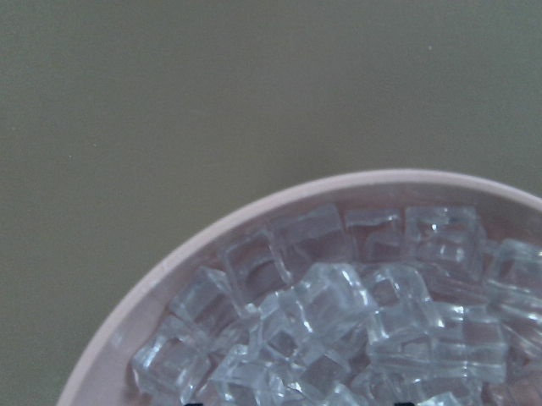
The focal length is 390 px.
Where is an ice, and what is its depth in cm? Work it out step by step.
Location: (373, 228)
Edges: (350, 236), (402, 234)
Apparent span = sqrt((402 - 350)**2 + (236 - 234)**2) = 52 px
True span ~ 2.3 cm
Distance = focal length * true span / apparent span = 390 * 2.3 / 52 = 17.2 cm
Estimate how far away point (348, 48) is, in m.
0.201
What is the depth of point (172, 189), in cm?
20.7
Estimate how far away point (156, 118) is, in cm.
20.6
